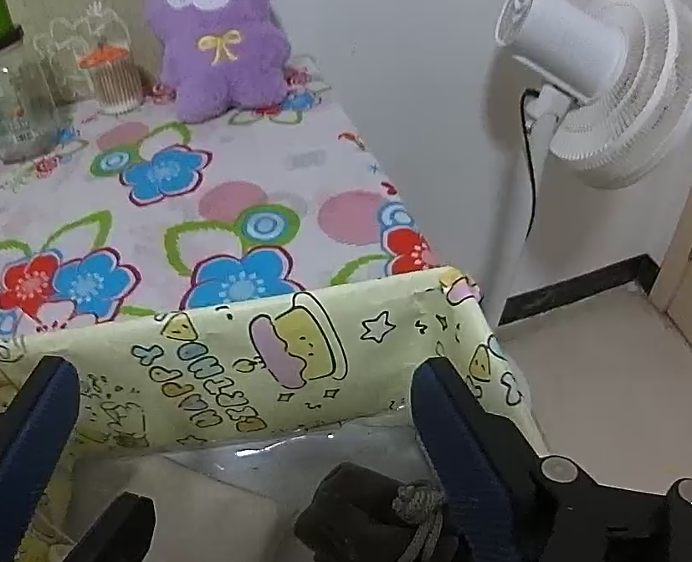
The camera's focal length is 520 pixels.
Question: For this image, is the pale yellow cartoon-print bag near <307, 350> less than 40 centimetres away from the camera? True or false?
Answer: true

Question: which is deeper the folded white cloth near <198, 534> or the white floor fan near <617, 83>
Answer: the white floor fan

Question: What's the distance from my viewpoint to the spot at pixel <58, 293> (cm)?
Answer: approximately 32.1 centimetres

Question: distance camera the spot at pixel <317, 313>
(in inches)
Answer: approximately 7.2 inches

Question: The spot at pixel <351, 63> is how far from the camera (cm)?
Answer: approximately 65.3 centimetres

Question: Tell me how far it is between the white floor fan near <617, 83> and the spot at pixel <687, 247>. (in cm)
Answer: approximately 74.5 centimetres

